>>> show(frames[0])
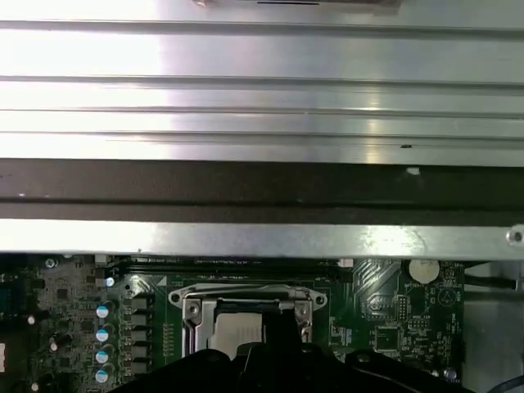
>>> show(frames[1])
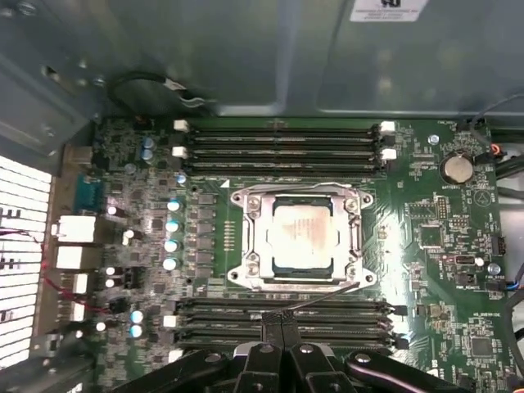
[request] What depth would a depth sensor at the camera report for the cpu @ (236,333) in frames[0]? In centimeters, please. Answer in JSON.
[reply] {"estimate_cm": 20.4}
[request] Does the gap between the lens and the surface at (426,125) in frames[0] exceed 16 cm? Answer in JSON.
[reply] {"estimate": true}
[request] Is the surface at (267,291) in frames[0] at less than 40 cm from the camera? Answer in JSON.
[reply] {"estimate": true}
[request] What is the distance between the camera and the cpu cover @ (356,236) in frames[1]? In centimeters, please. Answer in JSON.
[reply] {"estimate_cm": 22.7}
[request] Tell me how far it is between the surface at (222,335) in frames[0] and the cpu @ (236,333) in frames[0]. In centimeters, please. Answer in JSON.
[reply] {"estimate_cm": 0.8}
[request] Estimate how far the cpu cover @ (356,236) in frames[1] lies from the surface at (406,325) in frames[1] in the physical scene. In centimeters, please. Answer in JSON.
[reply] {"estimate_cm": 6.6}
